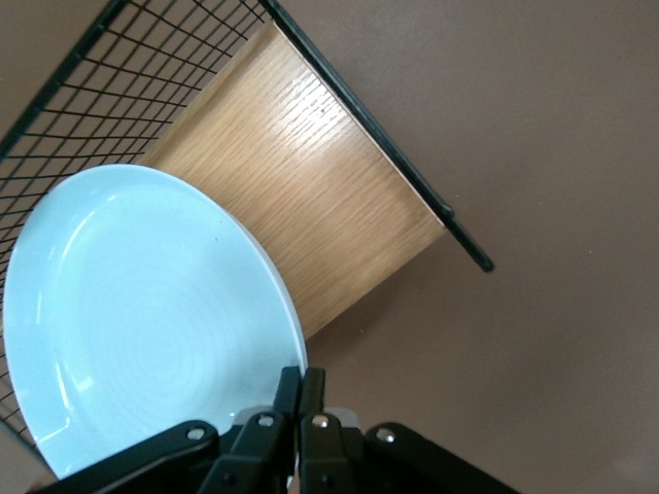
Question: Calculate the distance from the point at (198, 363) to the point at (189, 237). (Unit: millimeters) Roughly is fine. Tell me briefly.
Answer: That's roughly 61 mm.

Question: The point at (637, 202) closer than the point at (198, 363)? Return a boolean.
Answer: False

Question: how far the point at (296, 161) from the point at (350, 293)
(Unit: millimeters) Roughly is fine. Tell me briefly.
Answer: My estimate is 85 mm.

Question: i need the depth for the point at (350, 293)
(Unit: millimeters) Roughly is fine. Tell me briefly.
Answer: Roughly 243 mm from the viewpoint.

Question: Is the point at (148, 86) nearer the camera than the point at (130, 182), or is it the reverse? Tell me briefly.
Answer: That would be the point at (130, 182).

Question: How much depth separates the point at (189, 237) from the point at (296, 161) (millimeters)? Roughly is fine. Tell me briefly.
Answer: The point at (296, 161) is farther by 52 mm.

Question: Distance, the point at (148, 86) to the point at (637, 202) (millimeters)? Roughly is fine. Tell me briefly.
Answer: Straight line: 479 mm.

